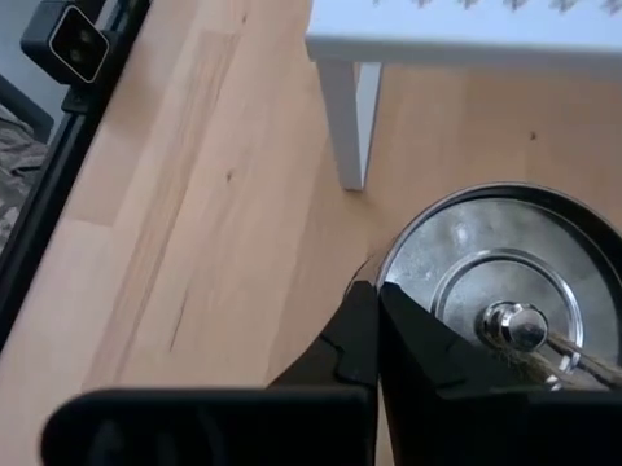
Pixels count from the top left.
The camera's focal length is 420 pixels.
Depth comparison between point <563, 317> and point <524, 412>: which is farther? point <563, 317>
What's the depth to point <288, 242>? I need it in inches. ~11.5 in
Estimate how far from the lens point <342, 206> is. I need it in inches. ~11.6 in
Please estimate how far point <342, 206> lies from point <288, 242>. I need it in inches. ~1.8 in
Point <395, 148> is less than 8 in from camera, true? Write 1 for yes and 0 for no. 0
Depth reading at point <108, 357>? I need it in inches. ~11.4 in
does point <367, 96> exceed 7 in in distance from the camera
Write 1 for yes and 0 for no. 1
